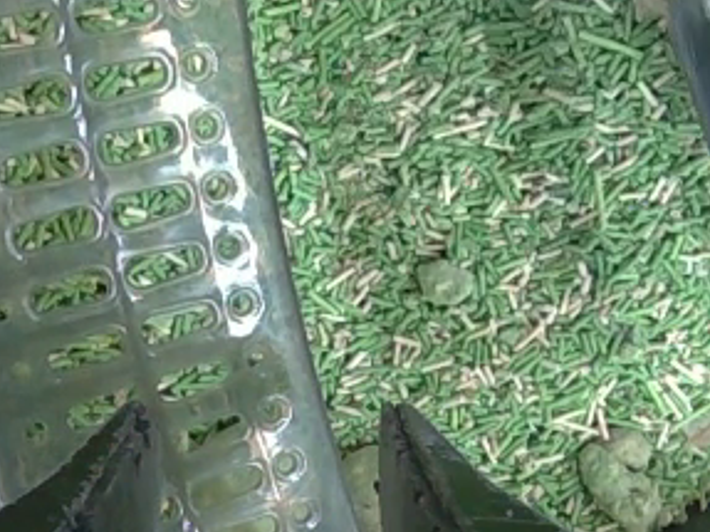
<question>How far back is pixel <458, 181> relative to pixel <186, 528>, as seen by the camera? Measure in mm. Number only.</question>
<answer>67</answer>
<question>How far into the scene is pixel <310, 186>, counting from the camera? Measure in mm. Number only.</question>
<answer>227</answer>
<question>From the camera, how far is pixel <612, 77>? Measure in mm. Number only.</question>
<answer>218</answer>
<question>If you measured straight from pixel <186, 528> to pixel <379, 196> with a ruler, what would you get? Measure in mm. Number only.</question>
<answer>97</answer>
<question>Does the camera see pixel <119, 3> from a shorter distance than pixel <379, 196>? Return a boolean.</question>
<answer>True</answer>
